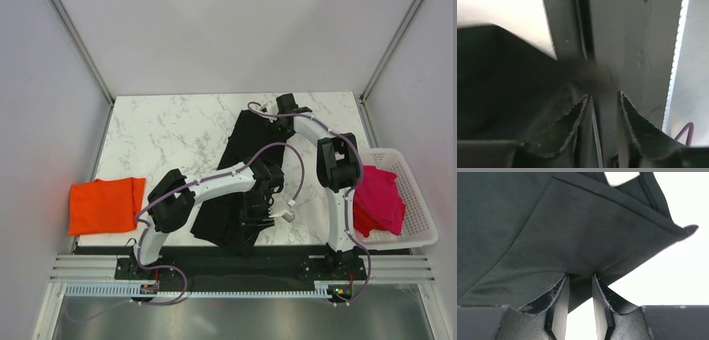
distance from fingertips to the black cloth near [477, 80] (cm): 9.1
